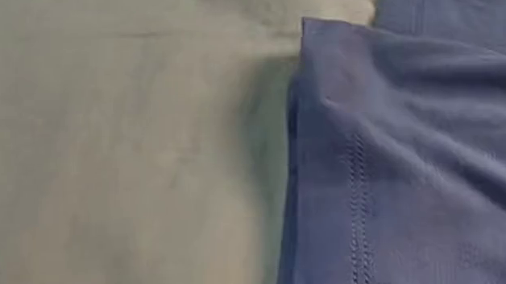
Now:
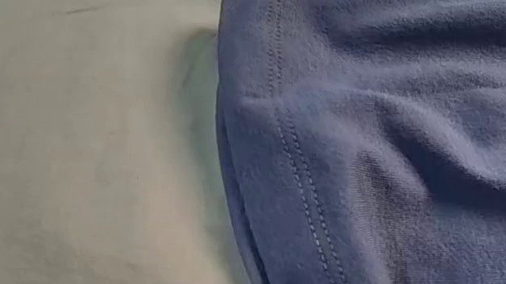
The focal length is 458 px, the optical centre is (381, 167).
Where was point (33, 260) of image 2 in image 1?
[96, 257]
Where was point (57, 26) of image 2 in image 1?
[119, 45]
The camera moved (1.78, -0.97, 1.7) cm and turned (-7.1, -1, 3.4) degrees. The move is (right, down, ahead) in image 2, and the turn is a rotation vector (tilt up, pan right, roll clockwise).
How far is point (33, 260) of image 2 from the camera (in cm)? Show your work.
Match in image 1: (96, 257)
Lens distortion: too large to triangulate
Estimated depth ~ 10.4 cm
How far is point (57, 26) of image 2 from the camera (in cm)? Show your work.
Match in image 1: (119, 45)
Lens distortion: too large to triangulate
Estimated depth ~ 15.3 cm
